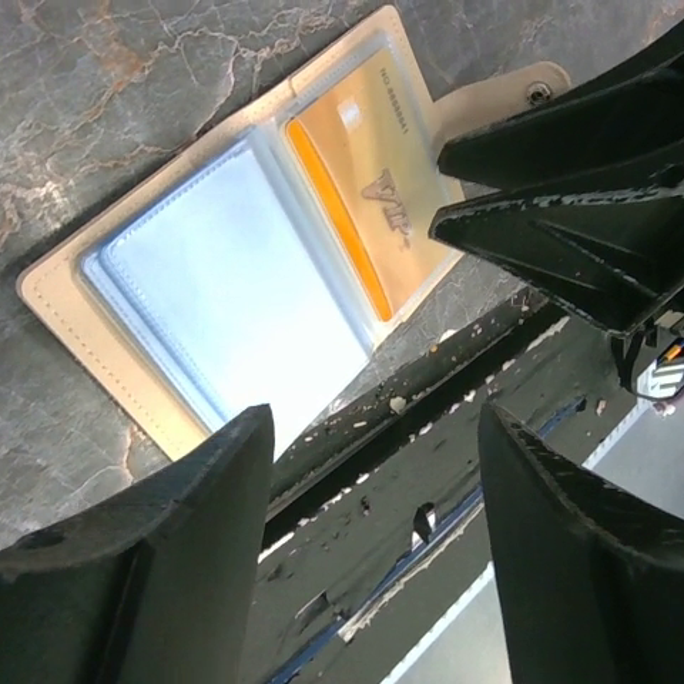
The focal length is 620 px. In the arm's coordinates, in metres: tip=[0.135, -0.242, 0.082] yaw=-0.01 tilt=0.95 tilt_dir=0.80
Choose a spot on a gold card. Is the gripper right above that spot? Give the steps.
Gold card: pixel (358, 141)
Spot straight below the gripper: (232, 367)
Error right in the image ~ 0.052 m
Error up in the image ~ 0.071 m
Image right, in the arm's axes = (cos(yaw), sin(yaw)) = (cos(-0.01), sin(-0.01)) = (1.000, -0.010)
Image up, in the arm's axes = (-sin(yaw), cos(yaw)) = (0.010, 1.000)
Move = error right * image right + error up * image up = 0.052 * (1.000, -0.010) + 0.071 * (0.010, 1.000) = (0.053, 0.070) m
Target = tip + move = (0.135, -0.242) + (0.053, 0.070) = (0.188, -0.172) m
Length of the move = sqrt(0.053**2 + 0.070**2) = 0.088 m
Lined up (within 0.02 m)? 0.088 >= 0.02, so no
